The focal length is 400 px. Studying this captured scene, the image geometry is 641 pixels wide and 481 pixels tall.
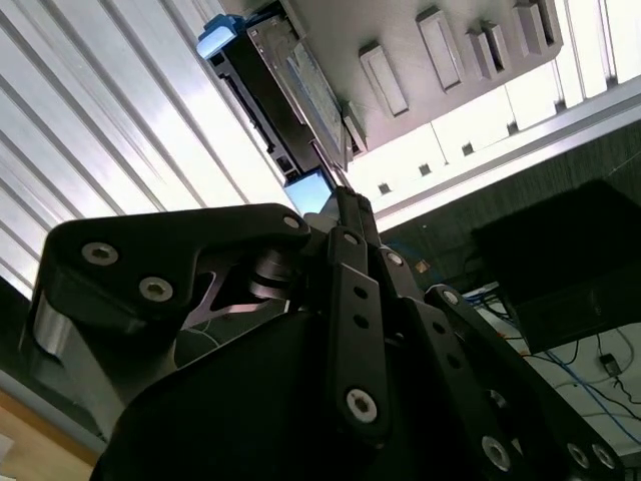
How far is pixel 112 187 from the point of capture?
1.231 feet

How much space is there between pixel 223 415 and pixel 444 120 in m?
0.323

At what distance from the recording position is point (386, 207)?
377mm

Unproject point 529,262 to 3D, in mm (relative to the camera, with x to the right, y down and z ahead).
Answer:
(596, 68, 1119)

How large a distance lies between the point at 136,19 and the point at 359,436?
342 millimetres

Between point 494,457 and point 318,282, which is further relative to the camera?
point 318,282

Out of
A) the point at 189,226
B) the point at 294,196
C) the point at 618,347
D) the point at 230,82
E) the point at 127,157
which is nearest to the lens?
the point at 189,226

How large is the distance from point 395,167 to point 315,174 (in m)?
0.182

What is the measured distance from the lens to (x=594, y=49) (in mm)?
299

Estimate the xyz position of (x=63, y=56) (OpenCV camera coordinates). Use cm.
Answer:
(-20.5, -14.6, 31.4)

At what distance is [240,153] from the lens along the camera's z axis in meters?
0.354

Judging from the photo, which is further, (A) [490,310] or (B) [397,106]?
(A) [490,310]

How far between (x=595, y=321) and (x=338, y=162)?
110.9cm

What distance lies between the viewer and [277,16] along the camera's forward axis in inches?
9.34

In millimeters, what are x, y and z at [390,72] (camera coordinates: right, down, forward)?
(53, -125, 299)

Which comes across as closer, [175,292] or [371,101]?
[175,292]

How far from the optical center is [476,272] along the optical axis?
4.552 feet

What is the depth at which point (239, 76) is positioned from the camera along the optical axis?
17.3 centimetres

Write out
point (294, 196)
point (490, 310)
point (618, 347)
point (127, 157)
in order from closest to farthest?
point (294, 196) < point (127, 157) < point (490, 310) < point (618, 347)

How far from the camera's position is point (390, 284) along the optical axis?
4.42 inches

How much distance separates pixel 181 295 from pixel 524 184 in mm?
1326

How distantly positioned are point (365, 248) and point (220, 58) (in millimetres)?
109

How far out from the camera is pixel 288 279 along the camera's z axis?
113 millimetres
